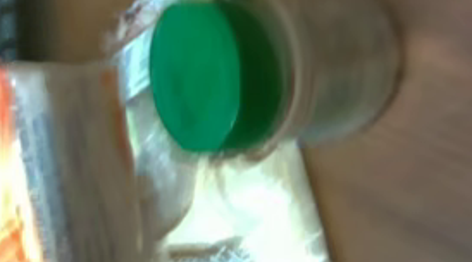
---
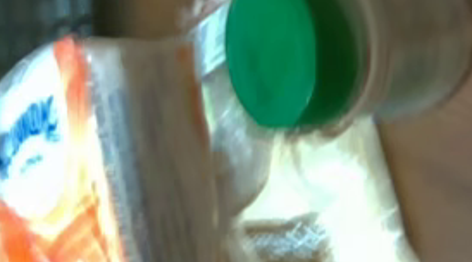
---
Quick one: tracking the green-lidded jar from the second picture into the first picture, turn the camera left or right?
Left.

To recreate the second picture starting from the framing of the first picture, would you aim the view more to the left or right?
Left.

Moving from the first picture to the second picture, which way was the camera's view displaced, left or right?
Left.

